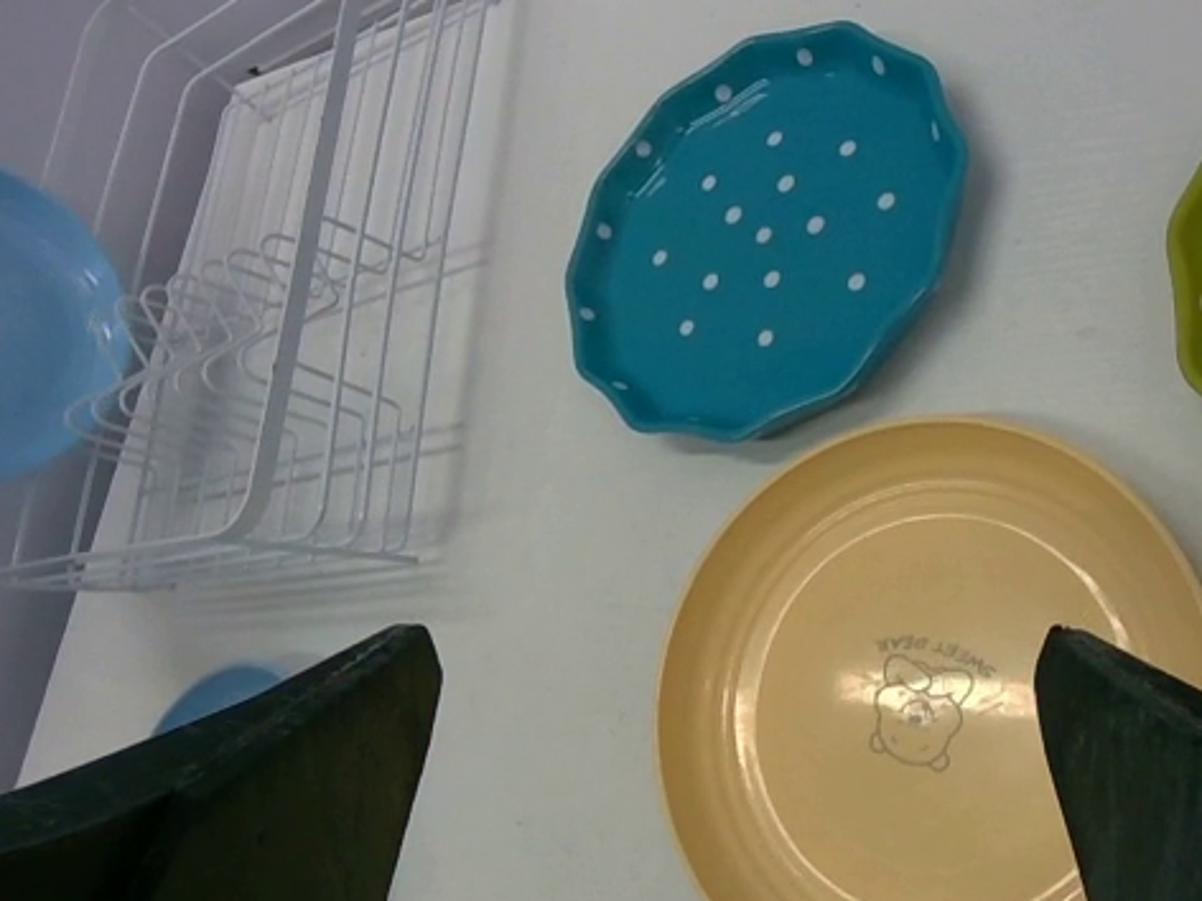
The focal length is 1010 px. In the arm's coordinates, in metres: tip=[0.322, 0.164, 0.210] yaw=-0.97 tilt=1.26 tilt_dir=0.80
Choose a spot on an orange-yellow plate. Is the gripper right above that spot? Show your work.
Orange-yellow plate: at (859, 797)
Where the gripper would land: (1083, 764)
Gap right in the picture ≈ -0.078 m
Gap up in the picture ≈ -0.007 m
Picture right, in the arm's axes = (cos(yaw), sin(yaw)) = (cos(-0.97), sin(-0.97)) = (0.565, -0.825)
Picture up, in the arm's axes = (-sin(yaw), cos(yaw)) = (0.825, 0.565)
Move = gap right * picture right + gap up * picture up = -0.078 * (0.565, -0.825) + (-0.007) * (0.825, 0.565) = (-0.050, 0.060) m
Goal = tip + move = (0.322, 0.164) + (-0.050, 0.060) = (0.272, 0.224) m
Length of the move = sqrt((-0.050)^2 + 0.060^2) = 0.078 m
Lined up (within 0.02 m)? 0.078 >= 0.02, so no
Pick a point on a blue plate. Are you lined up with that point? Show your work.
Blue plate: at (770, 225)
Where the gripper would land: (1083, 764)
Gap right in the picture ≈ -0.104 m
Gap up in the picture ≈ 0.235 m
Picture right, in the arm's axes = (cos(yaw), sin(yaw)) = (cos(-0.97), sin(-0.97)) = (0.565, -0.825)
Picture up, in the arm's axes = (-sin(yaw), cos(yaw)) = (0.825, 0.565)
Move = gap right * picture right + gap up * picture up = -0.104 * (0.565, -0.825) + 0.235 * (0.825, 0.565) = (0.135, 0.219) m
Goal = tip + move = (0.322, 0.164) + (0.135, 0.219) = (0.457, 0.383) m
Length of the move = sqrt(0.135^2 + 0.219^2) = 0.257 m
Lined up (within 0.02 m)? 0.257 >= 0.02, so no
